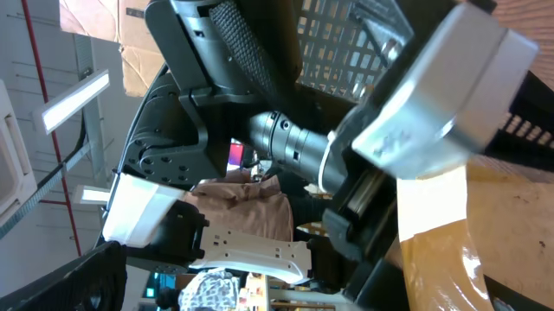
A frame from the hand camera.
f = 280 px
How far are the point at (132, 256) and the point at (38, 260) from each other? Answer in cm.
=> 416.6 cm
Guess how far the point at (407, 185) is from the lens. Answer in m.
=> 0.085 m
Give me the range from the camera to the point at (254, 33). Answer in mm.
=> 121 mm
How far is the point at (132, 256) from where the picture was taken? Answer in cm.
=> 35.3 cm
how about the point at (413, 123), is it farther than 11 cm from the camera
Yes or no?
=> no
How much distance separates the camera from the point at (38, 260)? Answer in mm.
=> 3347 mm
